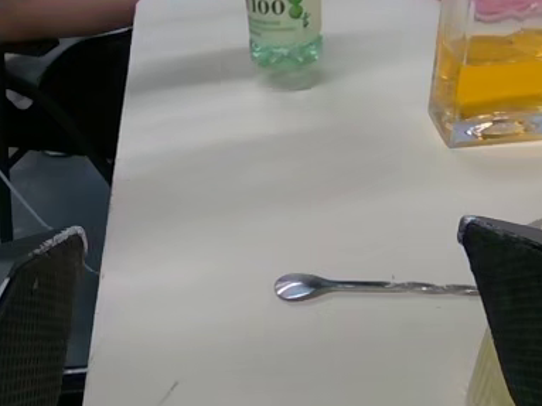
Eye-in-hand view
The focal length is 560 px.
What is the direct line distance between pixel (312,345) and pixel (338,118) in mm? A rough figure will do.
217
Determine whether pixel (312,345) is located at a distance greater than 140 millimeters from the camera. Answer yes or no.
Yes
Would you say pixel (287,65) sits under 220 millimeters away from the camera? Answer yes or no.
No
